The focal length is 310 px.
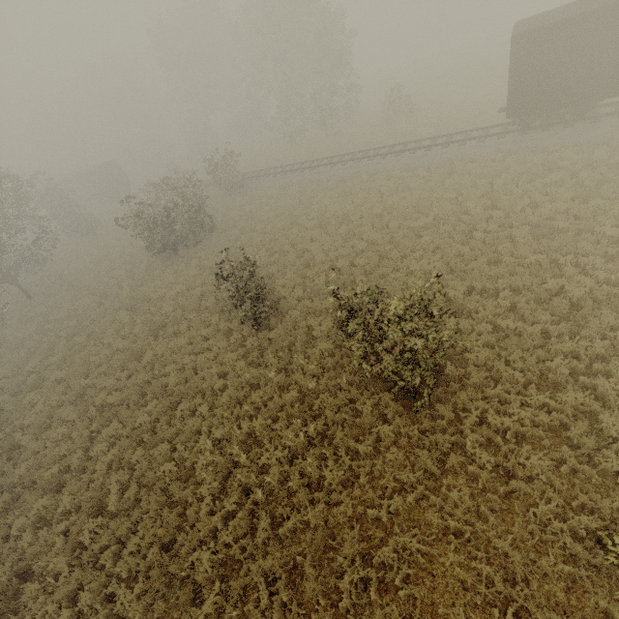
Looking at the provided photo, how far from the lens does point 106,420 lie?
12.3m

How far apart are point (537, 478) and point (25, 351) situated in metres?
25.8

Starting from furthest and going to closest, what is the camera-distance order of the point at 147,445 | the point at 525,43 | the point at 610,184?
the point at 525,43, the point at 610,184, the point at 147,445

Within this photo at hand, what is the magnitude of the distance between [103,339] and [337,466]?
1530 centimetres

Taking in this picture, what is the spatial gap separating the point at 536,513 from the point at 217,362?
10681 mm

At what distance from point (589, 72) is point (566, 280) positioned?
1268cm

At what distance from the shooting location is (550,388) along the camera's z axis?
7.90 metres

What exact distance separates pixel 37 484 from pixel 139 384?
4511 mm

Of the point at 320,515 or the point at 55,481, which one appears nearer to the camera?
the point at 320,515

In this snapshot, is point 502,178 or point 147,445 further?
point 502,178

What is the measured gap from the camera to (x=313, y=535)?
724cm

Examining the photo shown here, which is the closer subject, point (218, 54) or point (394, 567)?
point (394, 567)

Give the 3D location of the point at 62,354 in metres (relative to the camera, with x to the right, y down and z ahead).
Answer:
(-13.41, 2.44, 16.80)

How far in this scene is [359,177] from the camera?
22.0 metres

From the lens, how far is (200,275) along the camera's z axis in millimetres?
19297

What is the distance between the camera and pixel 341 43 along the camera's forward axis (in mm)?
29891

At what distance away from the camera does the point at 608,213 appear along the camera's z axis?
1112cm

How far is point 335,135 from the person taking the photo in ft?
109

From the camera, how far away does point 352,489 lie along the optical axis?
25.2 feet

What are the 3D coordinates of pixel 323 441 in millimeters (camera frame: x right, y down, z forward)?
(401, 3772, 8844)

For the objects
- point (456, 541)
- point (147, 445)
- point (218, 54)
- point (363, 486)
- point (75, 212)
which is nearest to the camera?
point (456, 541)

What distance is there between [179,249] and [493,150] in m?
21.5

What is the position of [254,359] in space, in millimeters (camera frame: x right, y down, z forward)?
(-2070, 1887, 11727)
